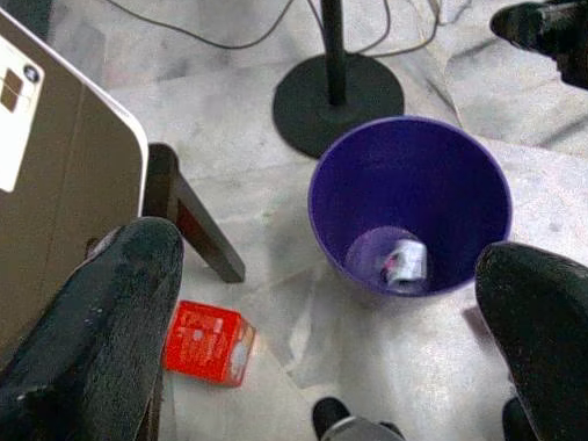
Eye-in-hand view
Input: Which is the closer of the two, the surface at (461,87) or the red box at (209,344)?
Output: The red box at (209,344) is nearer.
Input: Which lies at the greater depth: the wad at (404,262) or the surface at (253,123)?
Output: My answer is the surface at (253,123).
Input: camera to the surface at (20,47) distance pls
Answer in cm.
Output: Its depth is about 30.7 cm.
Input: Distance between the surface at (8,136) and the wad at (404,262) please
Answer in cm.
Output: Straight line: 66.5 cm.
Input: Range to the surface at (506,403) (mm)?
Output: 767 mm.
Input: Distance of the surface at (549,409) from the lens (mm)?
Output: It's 76 mm away.
